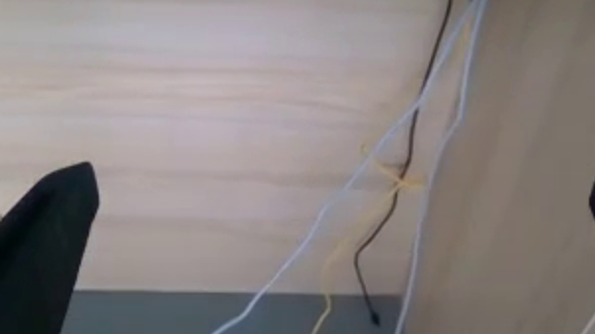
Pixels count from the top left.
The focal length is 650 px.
Q1. Along the viewing direction, how far away is the spot at (x=356, y=89) (millimetres)?
A1. Close to 956 millimeters.

Q2. depth check: the spot at (x=103, y=309) beyond the spot at (x=390, y=10)?
A2. Yes.

Q3. For this image, determine the depth of the spot at (x=301, y=137). Answer in millimetres.
A3. About 1013 millimeters from the camera.

Q4. Identify the one closer to the camera: the spot at (x=277, y=159) or the spot at (x=372, y=28).
A4. The spot at (x=372, y=28) is in front.

Q5. distance camera the spot at (x=439, y=80)
Answer in millimetres.
A5. It's about 931 millimeters away.

Q6. Now find how far the spot at (x=439, y=80) is from the spot at (x=301, y=137). Answer in millimetres.
A6. ~221 millimeters

Q7. How far does the spot at (x=103, y=309) sit from the spot at (x=356, y=89) (millimetres)?
A7. About 632 millimeters apart.

